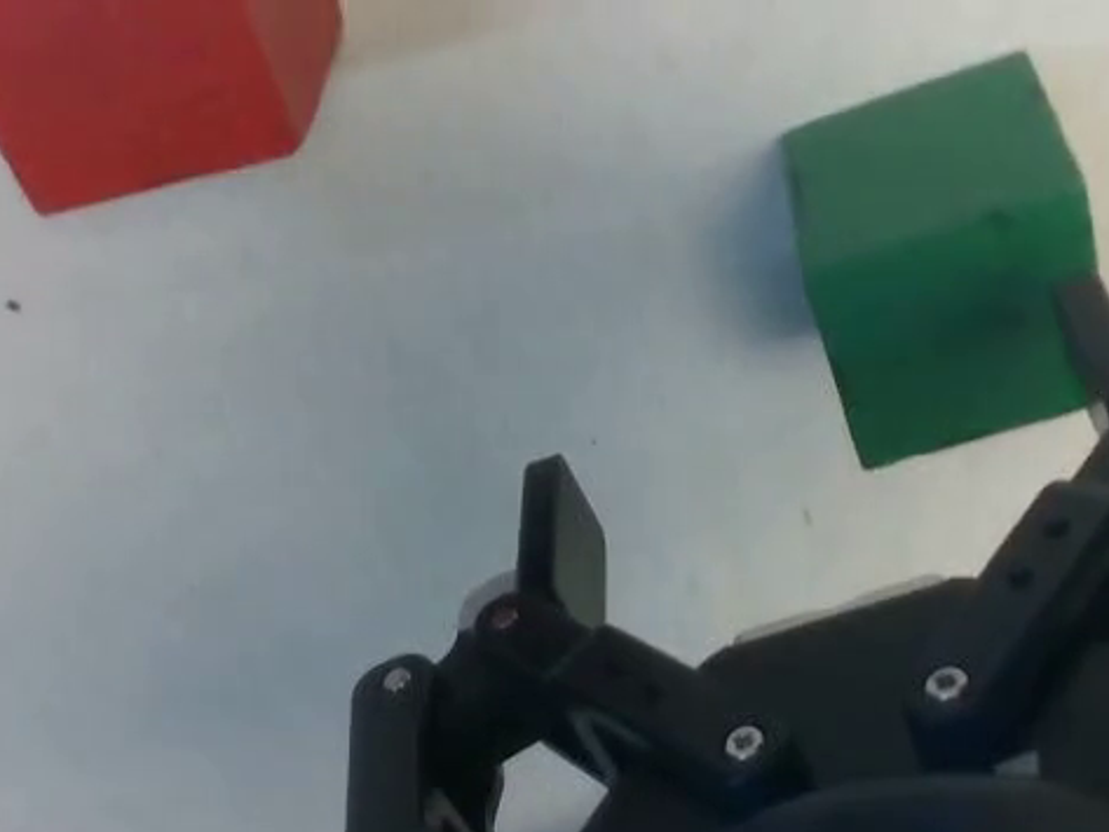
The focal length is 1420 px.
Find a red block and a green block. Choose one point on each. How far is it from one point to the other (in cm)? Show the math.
Red block: at (134, 80), depth ~ 22.5 cm
Green block: at (941, 251), depth ~ 24.3 cm
Gap across the image ~ 13.2 cm
Depth gap = 24.3 - 22.5 = 1.8 cm
Straight-line distance = sqrt(gap across the image**2 + depth gap**2) = sqrt(13.2**2 + 1.8**2) = 13.3 cm
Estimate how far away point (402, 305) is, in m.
0.31
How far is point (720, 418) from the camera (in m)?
0.33
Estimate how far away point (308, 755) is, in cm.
41.9
